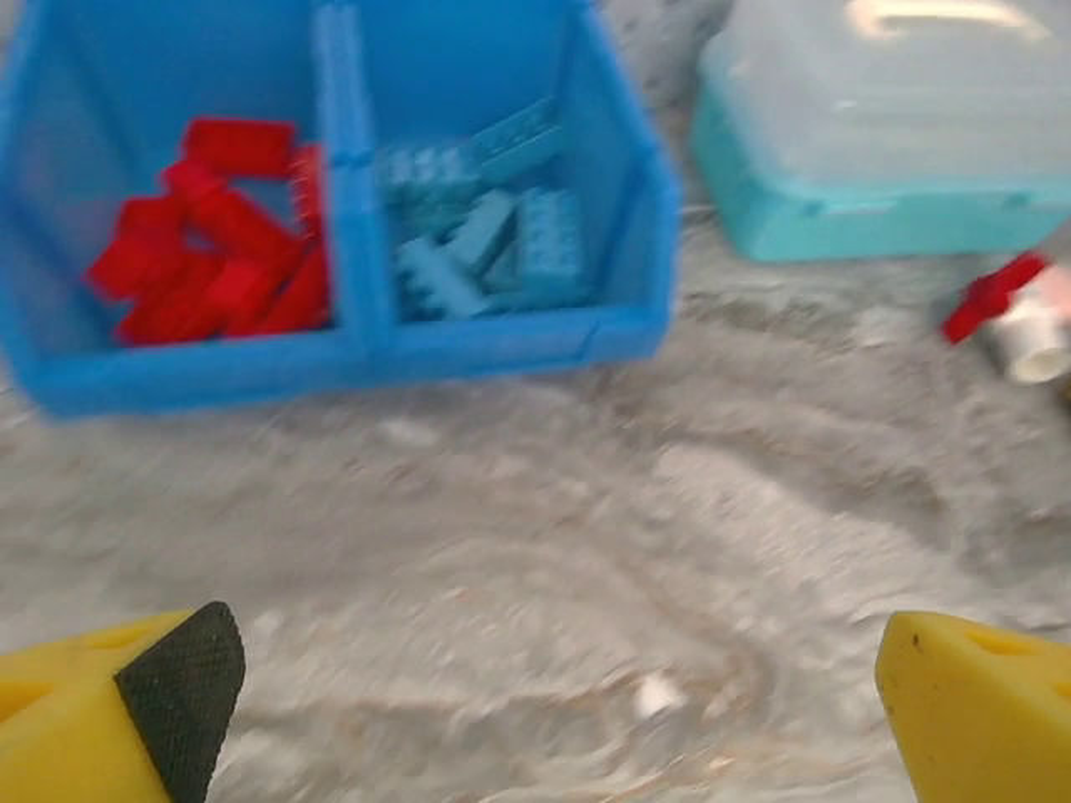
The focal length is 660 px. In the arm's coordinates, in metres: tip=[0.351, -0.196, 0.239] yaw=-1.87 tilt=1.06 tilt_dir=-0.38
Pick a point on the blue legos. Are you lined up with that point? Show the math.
Blue legos: at (486, 241)
Going straight down, the gripper lands at: (480, 784)
Gap right in the image: about -0.016 m
Gap up in the image: about 0.275 m
Image right, in the arm's axes = (cos(yaw), sin(yaw)) = (cos(-1.87), sin(-1.87)) = (-0.295, -0.956)
Image up, in the arm's axes = (-sin(yaw), cos(yaw)) = (0.956, -0.295)
Move = gap right * image right + gap up * image up = -0.016 * (-0.295, -0.956) + 0.275 * (0.956, -0.295) = (0.268, -0.066) m
Target = tip + move = (0.351, -0.196) + (0.268, -0.066) = (0.619, -0.262) m
Length of the move = sqrt(0.268^2 + (-0.066)^2) = 0.276 m
Lined up (within 0.02 m)? 0.276 >= 0.02, so no
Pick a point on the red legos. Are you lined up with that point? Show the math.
Red legos: at (210, 251)
Going straight down, the gripper lands at: (480, 784)
Gap right in the image: about -0.176 m
Gap up in the image: about 0.266 m
Image right, in the arm's axes = (cos(yaw), sin(yaw)) = (cos(-1.87), sin(-1.87)) = (-0.295, -0.956)
Image up, in the arm's axes = (-sin(yaw), cos(yaw)) = (0.956, -0.295)
Move = gap right * image right + gap up * image up = -0.176 * (-0.295, -0.956) + 0.266 * (0.956, -0.295) = (0.306, 0.090) m
Target = tip + move = (0.351, -0.196) + (0.306, 0.090) = (0.657, -0.106) m
Length of the move = sqrt(0.306^2 + 0.090^2) = 0.319 m
Lined up (within 0.02 m)? 0.319 >= 0.02, so no
